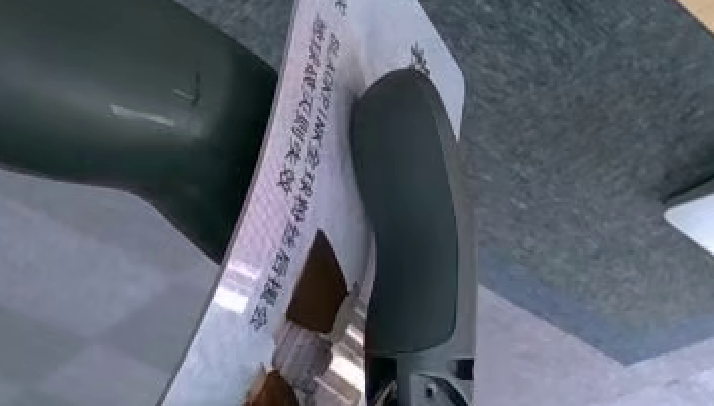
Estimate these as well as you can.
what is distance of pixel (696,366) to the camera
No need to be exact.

Its depth is about 1.96 m.

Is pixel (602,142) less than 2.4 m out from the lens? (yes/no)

Yes

